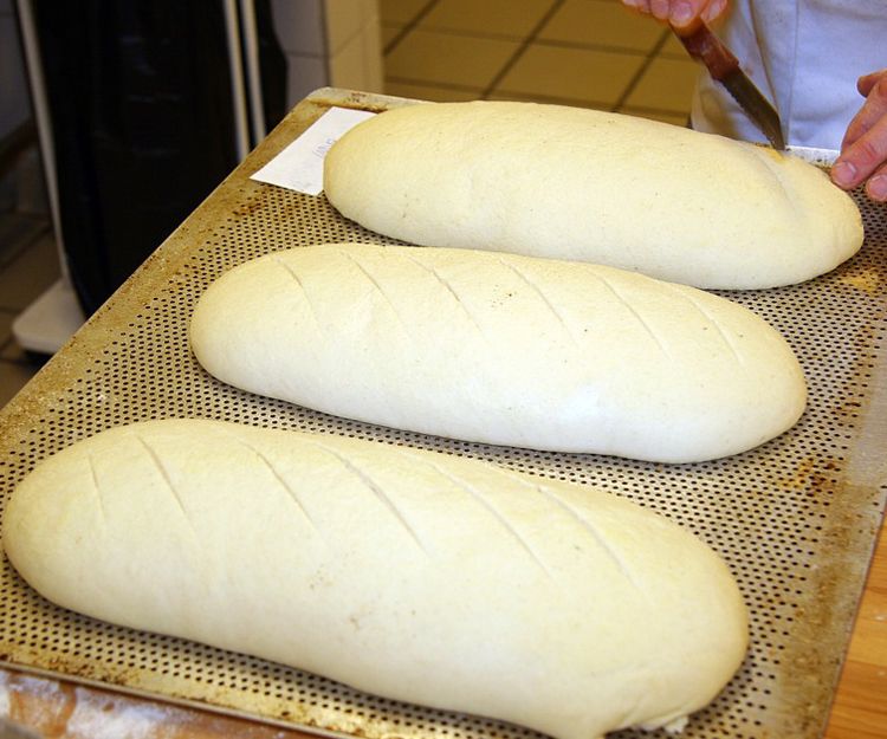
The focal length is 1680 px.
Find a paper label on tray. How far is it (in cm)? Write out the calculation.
Pixel: (310, 151)
Edge pixels: (269, 183), (364, 110)
Span in the image = sqrt((364 - 269)^2 + (183 - 110)^2) = 120 px
Actual span ≈ 8.2 cm
Depth = focal length * actual span / span in the image = 1680 * 8.2 / 120 = 114.8 cm
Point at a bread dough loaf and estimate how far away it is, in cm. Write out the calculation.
Pixel: (503, 349)
Edge pixels: (195, 311), (805, 391)
Span in the image = sqrt((805 - 195)^2 + (391 - 311)^2) = 615 px
Actual span ≈ 34.6 cm
Depth = focal length * actual span / span in the image = 1680 * 34.6 / 615 = 94.5 cm
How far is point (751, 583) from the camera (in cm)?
85.7
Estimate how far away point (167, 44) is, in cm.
139.0
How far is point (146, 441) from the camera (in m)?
0.89
